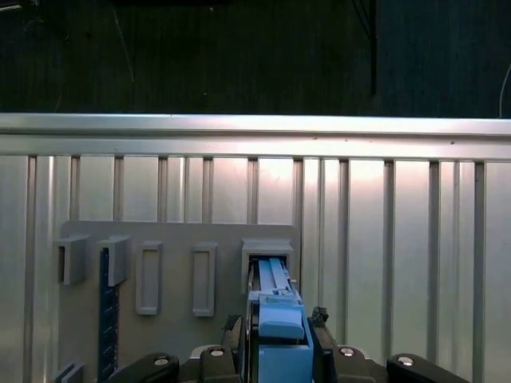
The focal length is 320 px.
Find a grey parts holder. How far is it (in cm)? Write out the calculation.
Pixel: (200, 258)
Edges: (177, 355), (180, 223)
Size in pixels = √((180 - 177)² + (355 - 223)²) = 132 px
Physical size ≈ 11.3 cm
Distance from the camera = focal length × physical size / size in pixels = 320 × 11.3 / 132 = 27.4 cm
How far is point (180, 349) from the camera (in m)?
0.268
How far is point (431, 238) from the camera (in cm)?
27.4
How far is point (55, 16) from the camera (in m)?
1.089
